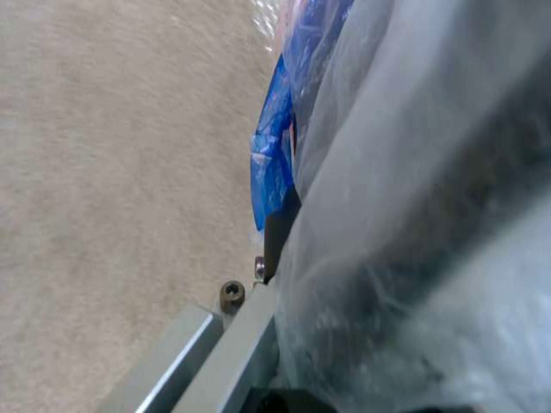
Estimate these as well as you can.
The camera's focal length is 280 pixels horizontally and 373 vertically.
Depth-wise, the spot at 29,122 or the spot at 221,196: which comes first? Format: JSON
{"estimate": "spot at 29,122"}
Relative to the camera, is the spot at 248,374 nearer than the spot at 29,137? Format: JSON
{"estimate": true}
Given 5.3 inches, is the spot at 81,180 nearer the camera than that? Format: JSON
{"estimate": false}
